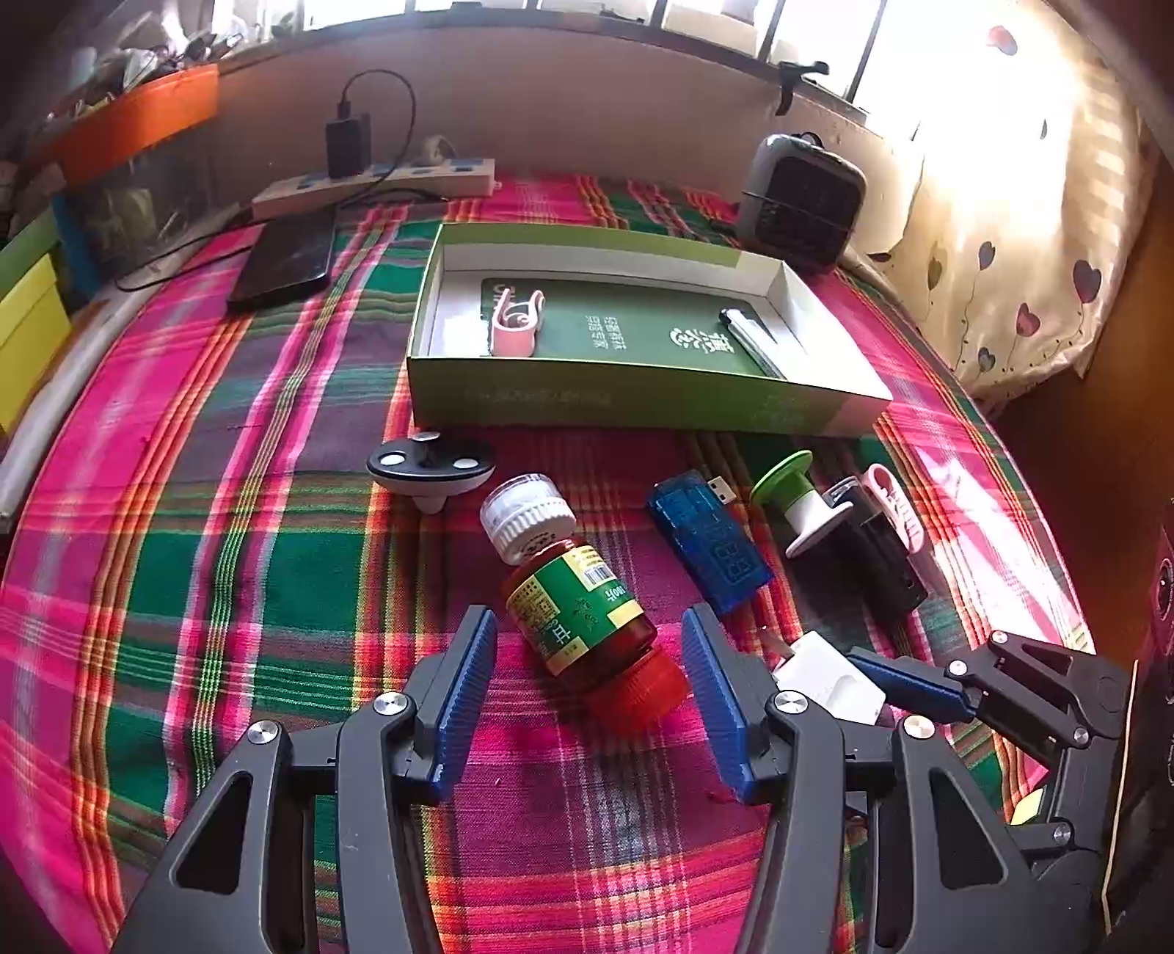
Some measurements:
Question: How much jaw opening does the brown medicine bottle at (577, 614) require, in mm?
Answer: 30 millimeters

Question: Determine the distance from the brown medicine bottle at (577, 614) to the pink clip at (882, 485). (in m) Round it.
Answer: 0.18 meters

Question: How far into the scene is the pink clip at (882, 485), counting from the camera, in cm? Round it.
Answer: 20 centimeters

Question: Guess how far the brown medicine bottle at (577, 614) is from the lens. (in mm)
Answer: 115 millimeters

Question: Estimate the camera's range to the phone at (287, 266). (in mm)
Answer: 232 millimeters

